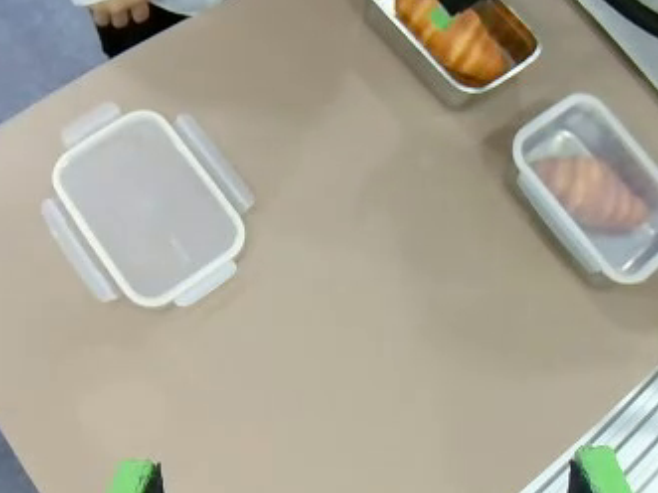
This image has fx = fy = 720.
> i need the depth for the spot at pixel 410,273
69.0 cm.
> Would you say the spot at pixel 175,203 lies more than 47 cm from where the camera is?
Yep.
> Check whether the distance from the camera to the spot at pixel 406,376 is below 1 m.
Yep.
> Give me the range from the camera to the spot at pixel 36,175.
68.0 cm.
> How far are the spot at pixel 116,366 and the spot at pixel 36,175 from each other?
21.0 cm.
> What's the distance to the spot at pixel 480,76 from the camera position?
75.7 cm.
